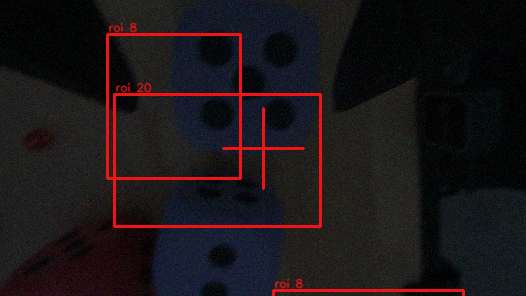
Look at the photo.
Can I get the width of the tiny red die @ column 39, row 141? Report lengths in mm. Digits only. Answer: 16
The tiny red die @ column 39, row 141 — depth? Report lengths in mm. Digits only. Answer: 201
